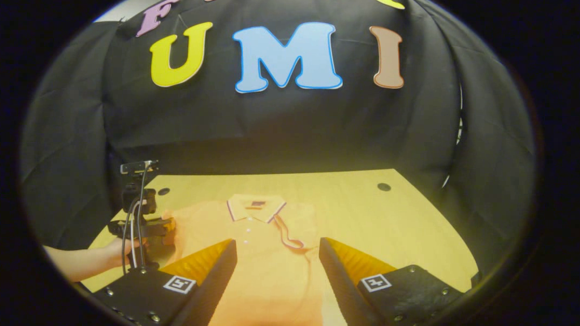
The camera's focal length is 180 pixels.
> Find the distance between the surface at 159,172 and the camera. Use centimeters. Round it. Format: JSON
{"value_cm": 63}
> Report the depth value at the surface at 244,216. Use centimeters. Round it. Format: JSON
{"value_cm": 43}
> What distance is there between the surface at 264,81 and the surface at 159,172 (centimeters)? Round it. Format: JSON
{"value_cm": 64}
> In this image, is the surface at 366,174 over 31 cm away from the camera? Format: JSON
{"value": true}
